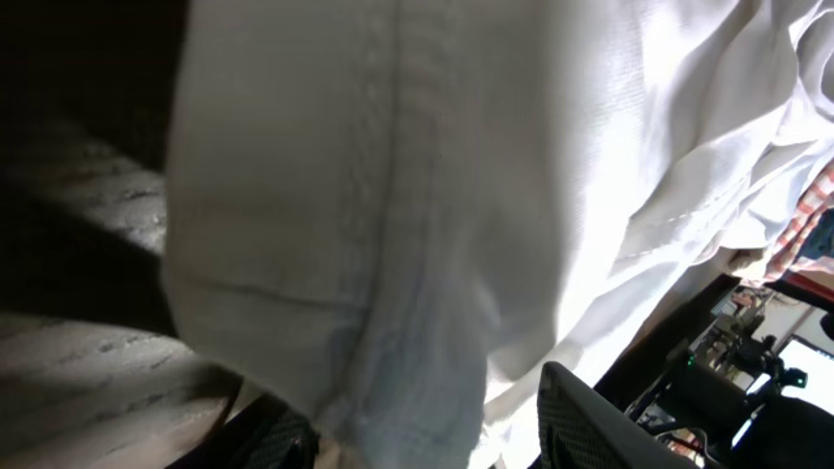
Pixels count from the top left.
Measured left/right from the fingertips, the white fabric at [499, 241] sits 11 mm to the right.
